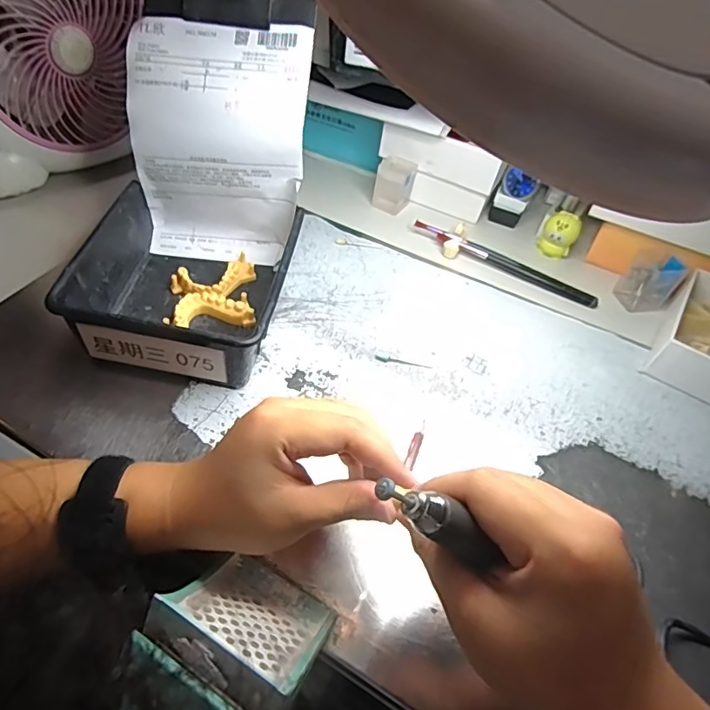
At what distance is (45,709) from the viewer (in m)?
0.232

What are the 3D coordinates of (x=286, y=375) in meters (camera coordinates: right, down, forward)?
(-0.058, 0.017, 0.426)

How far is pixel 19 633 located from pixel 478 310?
0.429m

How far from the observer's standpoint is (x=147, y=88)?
41.8 cm

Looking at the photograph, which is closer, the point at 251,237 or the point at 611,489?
the point at 611,489

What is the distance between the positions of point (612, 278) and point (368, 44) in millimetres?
469

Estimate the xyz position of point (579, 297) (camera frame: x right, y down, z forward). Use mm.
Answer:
(215, -56, 542)

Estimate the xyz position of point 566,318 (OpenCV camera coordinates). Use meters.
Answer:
(0.197, -0.034, 0.522)

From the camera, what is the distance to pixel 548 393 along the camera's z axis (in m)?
0.450

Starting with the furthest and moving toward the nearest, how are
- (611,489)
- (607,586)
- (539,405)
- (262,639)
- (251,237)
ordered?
(251,237), (539,405), (611,489), (262,639), (607,586)

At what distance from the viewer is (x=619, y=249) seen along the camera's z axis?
1.859ft

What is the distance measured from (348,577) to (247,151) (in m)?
0.343

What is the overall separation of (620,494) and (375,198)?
0.387 metres

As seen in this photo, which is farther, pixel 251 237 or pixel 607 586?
pixel 251 237

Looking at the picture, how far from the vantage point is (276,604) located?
0.971 ft

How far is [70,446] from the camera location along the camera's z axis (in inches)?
13.64

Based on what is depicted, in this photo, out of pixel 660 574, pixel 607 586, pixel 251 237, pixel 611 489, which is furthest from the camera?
pixel 251 237

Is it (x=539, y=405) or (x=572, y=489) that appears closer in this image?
(x=572, y=489)

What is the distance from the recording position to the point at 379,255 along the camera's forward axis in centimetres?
55.3

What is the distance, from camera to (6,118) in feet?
1.593

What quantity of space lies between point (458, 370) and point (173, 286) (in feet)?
0.859

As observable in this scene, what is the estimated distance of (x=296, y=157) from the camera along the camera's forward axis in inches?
17.33

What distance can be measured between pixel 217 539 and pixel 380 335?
0.250m
